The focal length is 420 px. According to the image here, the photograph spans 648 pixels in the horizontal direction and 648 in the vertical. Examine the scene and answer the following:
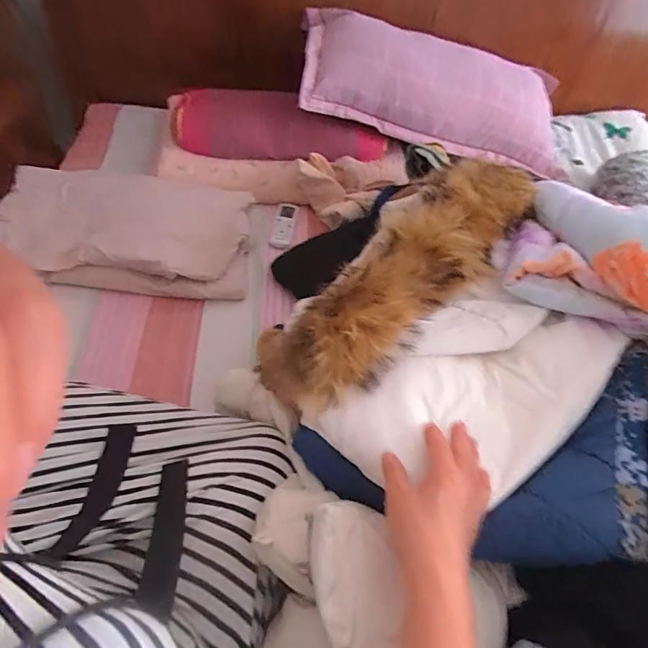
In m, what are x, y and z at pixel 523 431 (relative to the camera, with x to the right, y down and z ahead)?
(0.215, 0.116, 0.452)

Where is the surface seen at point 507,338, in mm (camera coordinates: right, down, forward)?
(231, 18, 525)

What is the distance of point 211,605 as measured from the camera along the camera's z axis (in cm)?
41.3

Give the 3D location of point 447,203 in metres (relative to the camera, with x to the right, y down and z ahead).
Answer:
(0.185, -0.180, 0.626)

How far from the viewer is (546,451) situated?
17.31 inches

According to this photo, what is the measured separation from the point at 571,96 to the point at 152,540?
1.617 metres

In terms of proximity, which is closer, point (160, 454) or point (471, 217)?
point (160, 454)

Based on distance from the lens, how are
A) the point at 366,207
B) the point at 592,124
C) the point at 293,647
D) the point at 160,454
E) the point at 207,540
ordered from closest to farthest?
1. the point at 293,647
2. the point at 207,540
3. the point at 160,454
4. the point at 366,207
5. the point at 592,124

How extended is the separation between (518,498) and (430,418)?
110mm

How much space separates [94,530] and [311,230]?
0.687 m

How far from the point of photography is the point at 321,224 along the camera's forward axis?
0.934m

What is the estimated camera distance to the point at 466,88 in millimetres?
977

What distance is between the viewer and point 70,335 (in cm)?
74.9

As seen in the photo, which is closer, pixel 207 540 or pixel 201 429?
pixel 207 540

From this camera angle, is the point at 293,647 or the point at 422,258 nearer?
the point at 293,647

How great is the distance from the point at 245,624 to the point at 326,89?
94.9cm

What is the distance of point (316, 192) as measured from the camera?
0.957m

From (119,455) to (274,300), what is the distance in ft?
1.412

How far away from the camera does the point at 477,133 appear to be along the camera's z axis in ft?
3.309

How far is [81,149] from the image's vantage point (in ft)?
3.860

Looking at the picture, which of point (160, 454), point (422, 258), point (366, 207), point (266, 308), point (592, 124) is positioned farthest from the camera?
point (592, 124)

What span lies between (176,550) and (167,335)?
41.9 cm

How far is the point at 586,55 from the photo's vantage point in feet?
4.074
